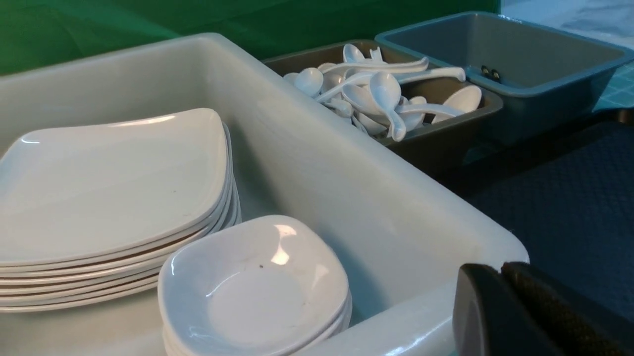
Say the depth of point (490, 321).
0.091 m
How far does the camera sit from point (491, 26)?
0.759 m
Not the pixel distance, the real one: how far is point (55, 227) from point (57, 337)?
0.094 m
